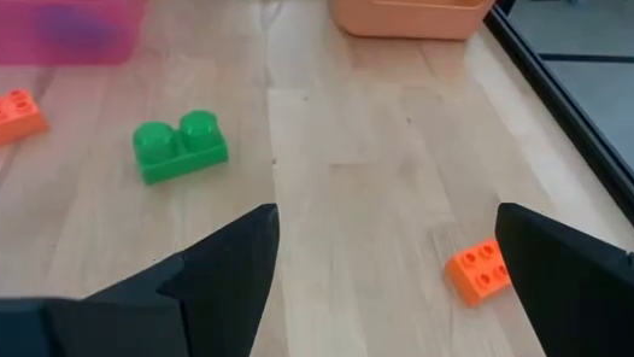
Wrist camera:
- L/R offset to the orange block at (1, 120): 263 mm left
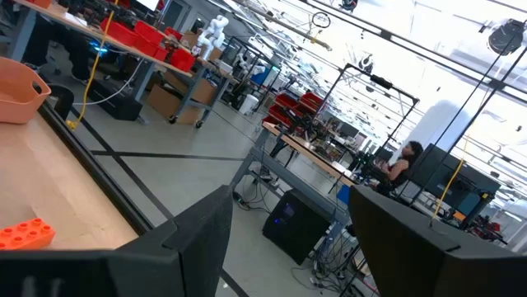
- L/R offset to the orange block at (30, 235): 283 mm left
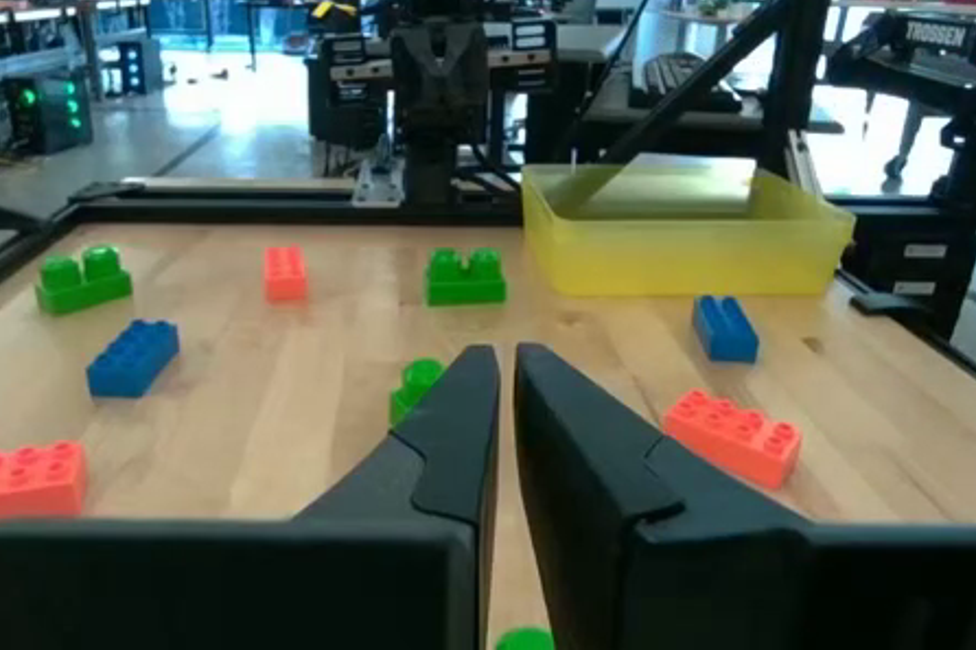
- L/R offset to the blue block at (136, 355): 198 mm left
